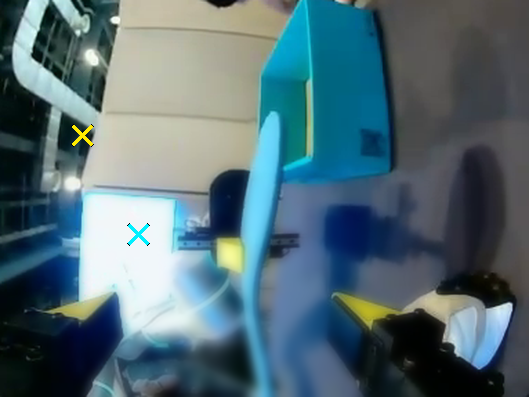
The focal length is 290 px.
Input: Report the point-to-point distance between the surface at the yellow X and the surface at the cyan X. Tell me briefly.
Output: 4.88 m or so.
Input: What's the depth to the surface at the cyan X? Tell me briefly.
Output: Close to 1.77 m.
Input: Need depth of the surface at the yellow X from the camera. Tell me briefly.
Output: 5.23 m, roughly.
